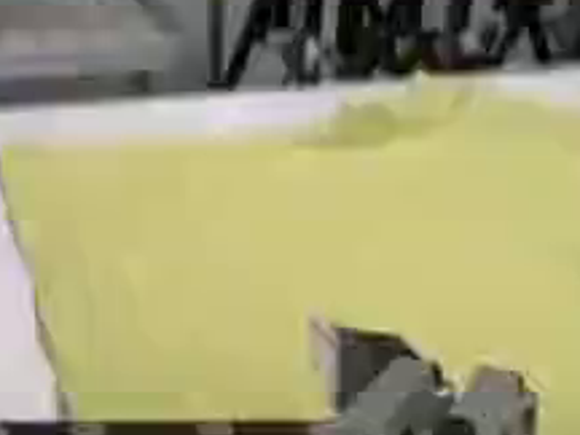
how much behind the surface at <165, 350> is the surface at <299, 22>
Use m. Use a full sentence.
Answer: In this image, the surface at <299, 22> is behind the surface at <165, 350> by roughly 0.93m.
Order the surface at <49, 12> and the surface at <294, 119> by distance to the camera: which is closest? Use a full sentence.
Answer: Looking at the surface at <49, 12> and the surface at <294, 119>, what sits nearer the lens is the surface at <294, 119>.
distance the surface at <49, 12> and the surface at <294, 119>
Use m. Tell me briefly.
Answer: Straight-line distance, the surface at <49, 12> to the surface at <294, 119>: 0.74m.
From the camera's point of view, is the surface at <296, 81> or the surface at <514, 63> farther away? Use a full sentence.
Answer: Comparing how far the surface at <514, 63> and the surface at <296, 81> are from the camera, the farther is the surface at <514, 63>.
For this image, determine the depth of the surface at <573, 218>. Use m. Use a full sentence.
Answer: From where the picture was taken, the surface at <573, 218> is about 0.58m away.
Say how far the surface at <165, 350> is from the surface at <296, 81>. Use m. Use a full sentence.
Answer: The surface at <165, 350> and the surface at <296, 81> sit about 0.97m from each other.
